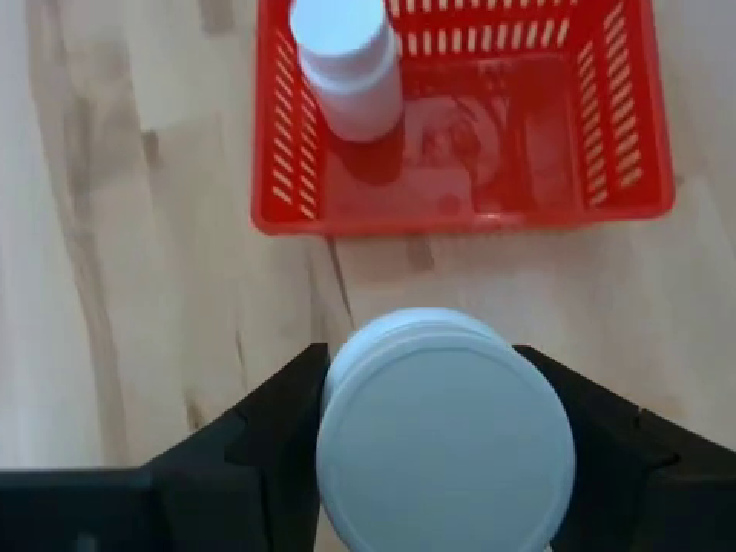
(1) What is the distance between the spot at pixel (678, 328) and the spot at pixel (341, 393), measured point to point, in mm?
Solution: That's roughly 232 millimetres.
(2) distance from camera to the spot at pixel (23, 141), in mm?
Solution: Around 304 millimetres.
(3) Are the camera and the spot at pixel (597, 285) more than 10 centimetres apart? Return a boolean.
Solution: True
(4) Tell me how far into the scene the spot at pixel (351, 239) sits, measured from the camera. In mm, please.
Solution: Close to 268 millimetres.
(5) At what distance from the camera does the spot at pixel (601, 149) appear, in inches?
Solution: Approximately 9 inches.
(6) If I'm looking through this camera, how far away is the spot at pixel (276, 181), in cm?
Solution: Maybe 22 centimetres.
